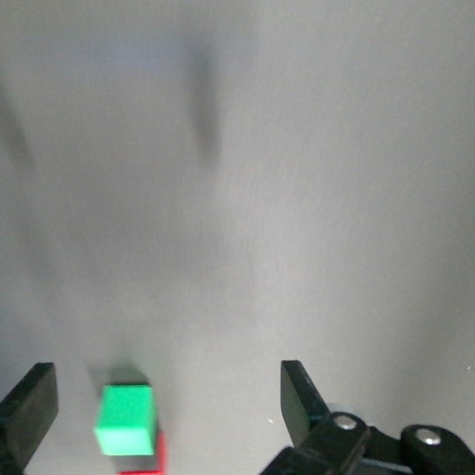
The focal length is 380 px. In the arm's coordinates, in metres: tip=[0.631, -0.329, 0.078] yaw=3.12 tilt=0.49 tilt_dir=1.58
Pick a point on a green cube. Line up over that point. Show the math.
Green cube: at (125, 420)
Going straight down, the gripper lands at: (173, 268)
Gap right in the picture ~ -0.039 m
Gap up in the picture ~ -0.110 m
Picture right, in the arm's axes = (cos(yaw), sin(yaw)) = (cos(3.12), sin(3.12)) = (-1.000, 0.022)
Picture up, in the arm's axes = (-sin(yaw), cos(yaw)) = (-0.022, -1.000)
Move = gap right * picture right + gap up * picture up = -0.039 * (-1.000, 0.022) + (-0.110) * (-0.022, -1.000) = (0.041, 0.109) m
Goal = tip + move = (0.631, -0.329) + (0.041, 0.109) = (0.672, -0.220) m
Length of the move = sqrt(0.041**2 + 0.109**2) = 0.116 m
Lined up already (within 0.02 m)? 0.116 >= 0.02, so no
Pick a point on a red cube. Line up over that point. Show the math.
Red cube: at (161, 452)
Going straight down, the gripper lands at: (173, 268)
Gap right in the picture ~ -0.020 m
Gap up in the picture ~ -0.198 m
Picture right, in the arm's axes = (cos(yaw), sin(yaw)) = (cos(3.12), sin(3.12)) = (-1.000, 0.022)
Picture up, in the arm's axes = (-sin(yaw), cos(yaw)) = (-0.022, -1.000)
Move = gap right * picture right + gap up * picture up = -0.020 * (-1.000, 0.022) + (-0.198) * (-0.022, -1.000) = (0.024, 0.198) m
Goal = tip + move = (0.631, -0.329) + (0.024, 0.198) = (0.655, -0.131) m
Length of the move = sqrt(0.024**2 + 0.198**2) = 0.199 m
Lined up already (within 0.02 m)? 0.199 >= 0.02, so no
